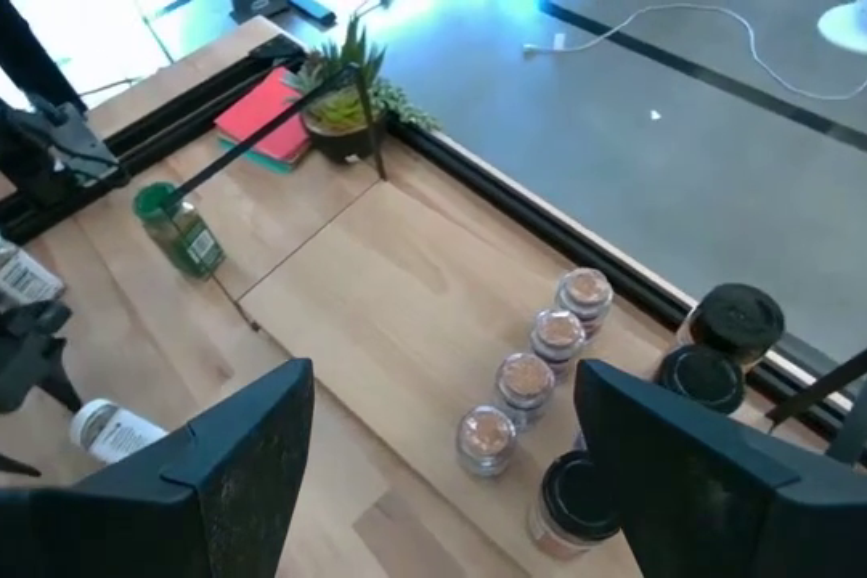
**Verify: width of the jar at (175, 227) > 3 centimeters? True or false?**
true

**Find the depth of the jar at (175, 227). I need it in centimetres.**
about 49.5 centimeters

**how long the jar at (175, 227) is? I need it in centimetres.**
about 10.8 centimeters

